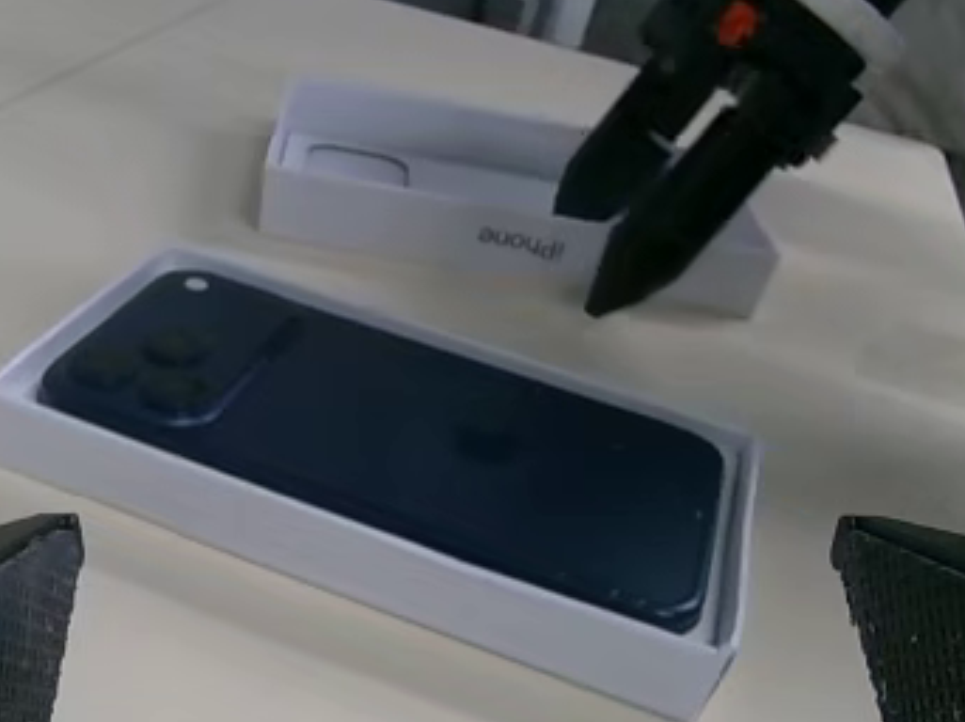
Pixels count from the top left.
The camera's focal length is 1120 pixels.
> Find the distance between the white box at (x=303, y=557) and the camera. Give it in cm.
24 centimeters
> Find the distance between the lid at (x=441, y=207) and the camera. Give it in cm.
37 centimeters
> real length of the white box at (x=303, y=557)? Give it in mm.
167 millimeters
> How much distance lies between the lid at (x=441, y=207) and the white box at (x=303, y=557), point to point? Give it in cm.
17 centimeters
